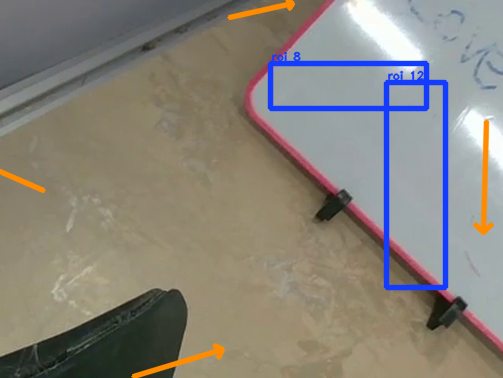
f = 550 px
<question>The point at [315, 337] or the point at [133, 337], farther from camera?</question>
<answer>the point at [315, 337]</answer>
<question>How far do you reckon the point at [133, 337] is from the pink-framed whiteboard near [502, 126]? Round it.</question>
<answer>17 in</answer>
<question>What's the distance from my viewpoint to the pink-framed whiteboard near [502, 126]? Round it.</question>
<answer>19 in</answer>
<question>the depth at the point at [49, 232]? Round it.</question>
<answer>16 in</answer>
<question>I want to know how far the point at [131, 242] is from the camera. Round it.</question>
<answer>17 in</answer>
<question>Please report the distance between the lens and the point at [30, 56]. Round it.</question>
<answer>19 in</answer>
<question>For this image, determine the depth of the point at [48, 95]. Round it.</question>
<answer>19 in</answer>
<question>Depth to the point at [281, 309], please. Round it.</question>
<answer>18 in</answer>
